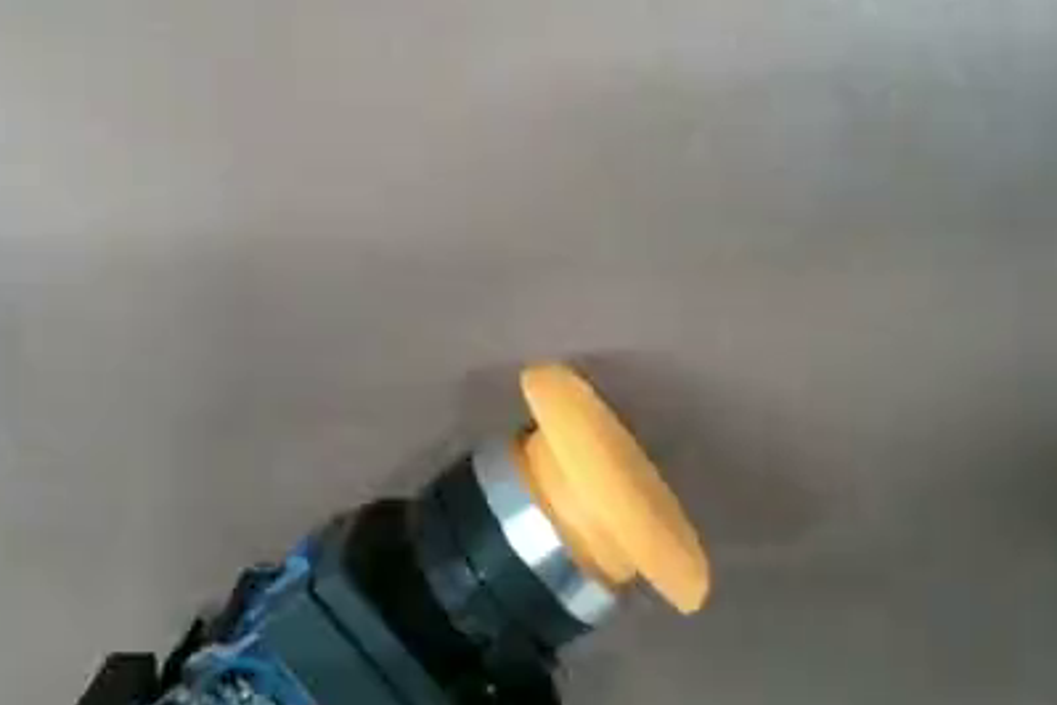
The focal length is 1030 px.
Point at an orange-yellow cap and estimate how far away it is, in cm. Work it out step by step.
Pixel: (626, 528)
Edges: (523, 374), (678, 608)
Size in the image = √((678 - 523)² + (608 - 374)²) = 281 px
True size ≈ 3.6 cm
Distance = focal length · true size / size in the image = 1030 · 3.6 / 281 = 13.2 cm
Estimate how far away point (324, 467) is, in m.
0.161
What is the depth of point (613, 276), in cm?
15.2
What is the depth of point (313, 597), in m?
0.136
